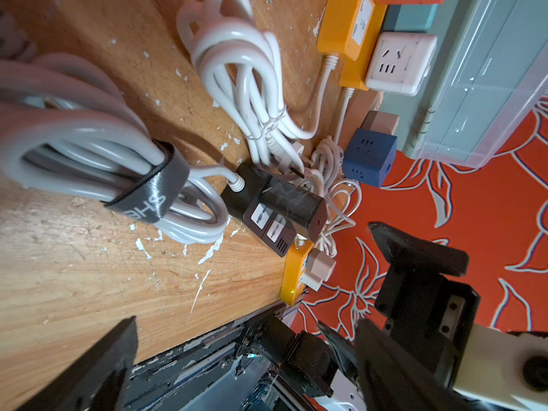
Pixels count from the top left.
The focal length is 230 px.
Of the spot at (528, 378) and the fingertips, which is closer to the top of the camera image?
The fingertips
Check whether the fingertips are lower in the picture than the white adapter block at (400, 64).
Yes
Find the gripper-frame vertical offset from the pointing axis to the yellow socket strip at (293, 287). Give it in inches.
Down 10.3 in
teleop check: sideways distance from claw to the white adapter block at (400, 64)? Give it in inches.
Right 7.0 in
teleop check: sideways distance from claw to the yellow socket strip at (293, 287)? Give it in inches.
Right 3.9 in
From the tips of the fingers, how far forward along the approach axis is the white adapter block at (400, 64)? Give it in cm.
Roughly 23.5 cm
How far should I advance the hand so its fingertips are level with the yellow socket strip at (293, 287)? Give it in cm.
Roughly 26.9 cm
